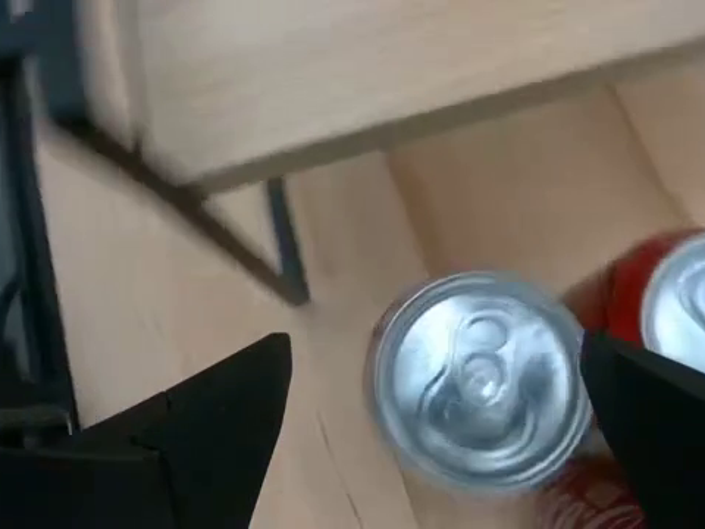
### Relative to the gripper in the camera image, which side does the red can at pixel [585, 501] leave unoccupied, right or left?
left

### Which side of the image, left or right, is nearer to the red can at pixel [585, 501]?
right

### If both were the same real size, which would look bigger in the photo: the silver can at pixel [481, 404] or the red can at pixel [585, 501]?
the silver can

### Does the red can at pixel [585, 501] fail to be nearer the lens than the silver can at pixel [481, 404]?
yes

### If detections are sorted by top-left-origin y in ascending order, which comes first, the red can at pixel [585, 501] or the silver can at pixel [481, 404]?
the silver can

